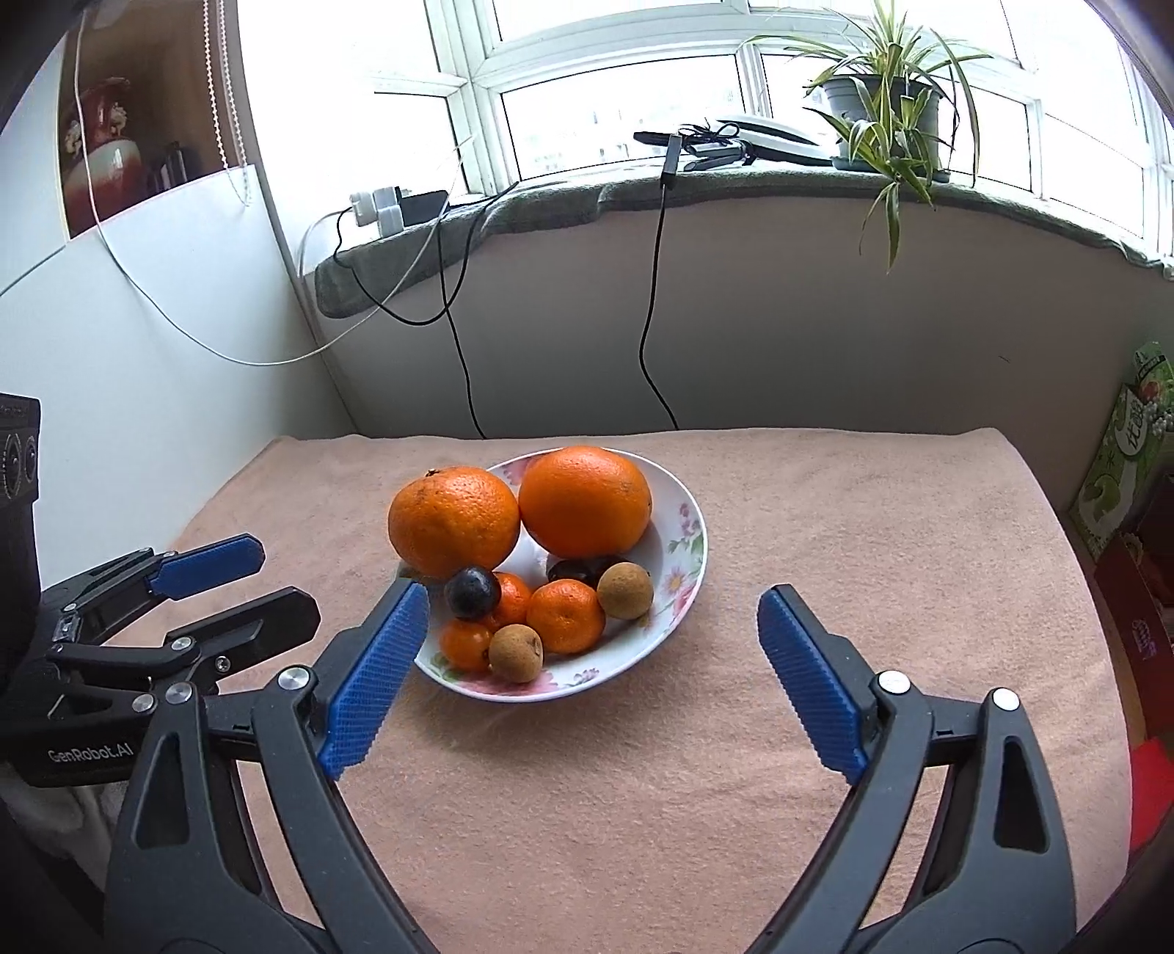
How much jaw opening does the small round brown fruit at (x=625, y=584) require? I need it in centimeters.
2.5 centimeters.
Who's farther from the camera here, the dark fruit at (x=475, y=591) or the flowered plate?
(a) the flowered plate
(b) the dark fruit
(a) the flowered plate
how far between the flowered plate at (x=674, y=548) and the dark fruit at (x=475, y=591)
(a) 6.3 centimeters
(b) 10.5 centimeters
(b) 10.5 centimeters
